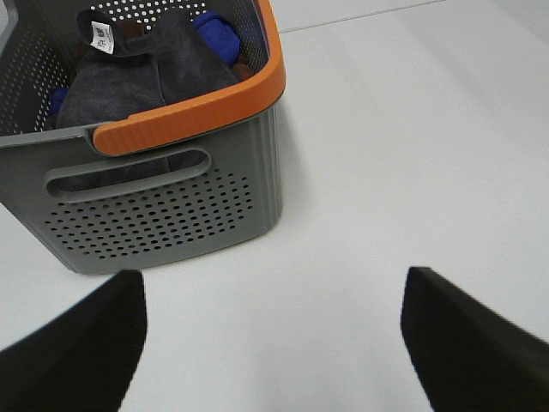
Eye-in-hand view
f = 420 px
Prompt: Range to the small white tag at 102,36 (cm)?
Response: 48

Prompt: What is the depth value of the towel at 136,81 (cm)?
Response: 49

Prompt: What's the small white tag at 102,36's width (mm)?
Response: 24

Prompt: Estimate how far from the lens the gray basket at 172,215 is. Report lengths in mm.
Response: 368

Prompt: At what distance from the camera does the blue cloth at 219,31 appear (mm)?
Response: 545

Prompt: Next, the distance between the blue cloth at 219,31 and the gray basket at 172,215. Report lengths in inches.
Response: 11

